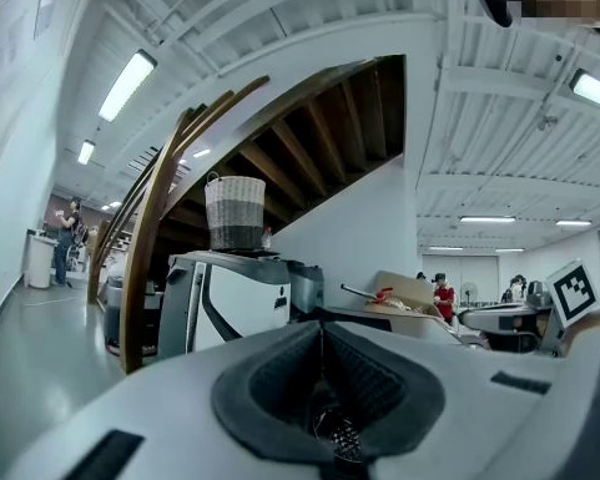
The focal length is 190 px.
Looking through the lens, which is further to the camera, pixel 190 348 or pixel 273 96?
pixel 273 96

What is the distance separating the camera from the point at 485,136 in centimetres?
134.8

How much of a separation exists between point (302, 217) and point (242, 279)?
1508 millimetres

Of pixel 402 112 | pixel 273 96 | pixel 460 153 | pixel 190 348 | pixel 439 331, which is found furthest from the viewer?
pixel 460 153

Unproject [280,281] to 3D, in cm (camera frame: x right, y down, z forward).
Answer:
(-11.2, 22.8, 103.3)

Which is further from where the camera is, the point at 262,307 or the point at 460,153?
the point at 460,153

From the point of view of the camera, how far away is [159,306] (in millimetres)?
1578

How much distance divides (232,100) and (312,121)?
0.637 m

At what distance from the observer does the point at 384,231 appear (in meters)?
1.935

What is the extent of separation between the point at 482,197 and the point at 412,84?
10.053 ft

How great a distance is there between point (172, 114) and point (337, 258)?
8.036 feet

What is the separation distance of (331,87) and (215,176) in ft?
3.148

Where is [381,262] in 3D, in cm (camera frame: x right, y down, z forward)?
(86.5, 24.6, 189.6)

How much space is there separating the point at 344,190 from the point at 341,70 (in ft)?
4.380

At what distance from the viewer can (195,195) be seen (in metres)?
1.343

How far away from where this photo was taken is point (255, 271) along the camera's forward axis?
35.74 inches

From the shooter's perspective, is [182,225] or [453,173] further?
[453,173]

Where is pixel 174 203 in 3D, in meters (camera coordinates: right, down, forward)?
(-0.983, -0.273, 1.329)

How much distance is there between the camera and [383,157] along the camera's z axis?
1955 millimetres

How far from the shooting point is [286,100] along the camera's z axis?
105.3 centimetres

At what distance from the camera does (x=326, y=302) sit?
1991 mm

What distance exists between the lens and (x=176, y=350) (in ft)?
2.785

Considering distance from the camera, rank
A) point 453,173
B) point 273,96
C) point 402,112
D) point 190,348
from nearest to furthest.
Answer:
1. point 190,348
2. point 273,96
3. point 402,112
4. point 453,173
